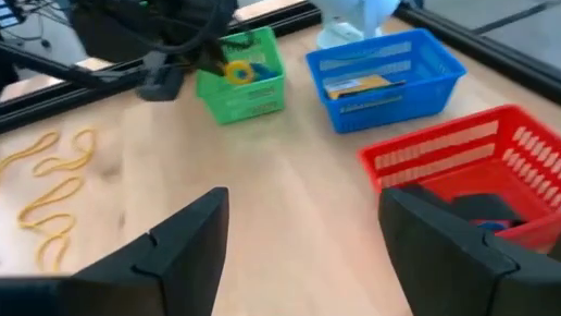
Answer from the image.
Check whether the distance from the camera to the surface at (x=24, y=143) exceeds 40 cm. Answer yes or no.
yes
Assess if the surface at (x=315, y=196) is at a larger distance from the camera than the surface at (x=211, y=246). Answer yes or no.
yes
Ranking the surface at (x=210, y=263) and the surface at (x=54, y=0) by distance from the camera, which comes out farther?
surface at (x=54, y=0)
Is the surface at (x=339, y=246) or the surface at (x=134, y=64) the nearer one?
surface at (x=339, y=246)
